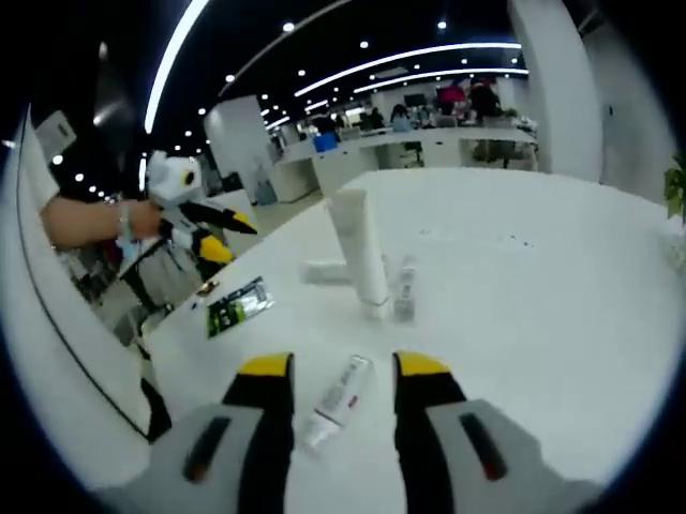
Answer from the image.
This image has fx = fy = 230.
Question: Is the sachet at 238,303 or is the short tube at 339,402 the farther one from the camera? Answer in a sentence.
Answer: Between the sachet at 238,303 and the short tube at 339,402, the object deeper in the scene is the sachet.

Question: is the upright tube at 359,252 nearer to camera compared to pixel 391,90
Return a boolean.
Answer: true

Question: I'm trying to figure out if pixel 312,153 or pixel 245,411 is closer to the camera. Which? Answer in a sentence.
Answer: Of pixel 312,153 and pixel 245,411, the camera is closer to pixel 245,411.

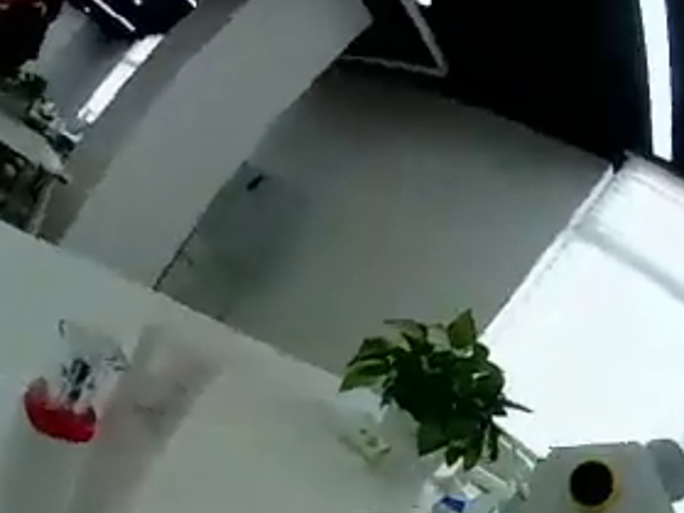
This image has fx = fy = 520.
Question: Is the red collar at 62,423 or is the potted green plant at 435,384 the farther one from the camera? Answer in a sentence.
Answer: Between the red collar at 62,423 and the potted green plant at 435,384, the object deeper in the scene is the potted green plant.

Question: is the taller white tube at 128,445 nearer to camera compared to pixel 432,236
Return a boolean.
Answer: true

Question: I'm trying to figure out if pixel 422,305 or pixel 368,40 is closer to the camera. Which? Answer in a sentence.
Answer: Of pixel 422,305 and pixel 368,40, the camera is closer to pixel 422,305.

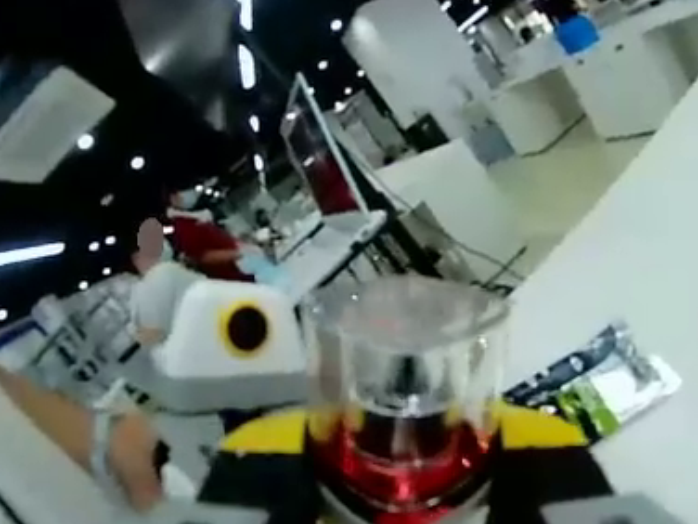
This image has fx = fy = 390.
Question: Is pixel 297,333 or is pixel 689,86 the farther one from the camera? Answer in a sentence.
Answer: Between pixel 297,333 and pixel 689,86, the object deeper in the scene is pixel 689,86.

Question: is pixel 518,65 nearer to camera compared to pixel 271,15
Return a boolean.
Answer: true

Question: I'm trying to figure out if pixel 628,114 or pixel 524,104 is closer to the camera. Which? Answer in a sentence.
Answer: Of pixel 628,114 and pixel 524,104, the camera is closer to pixel 628,114.

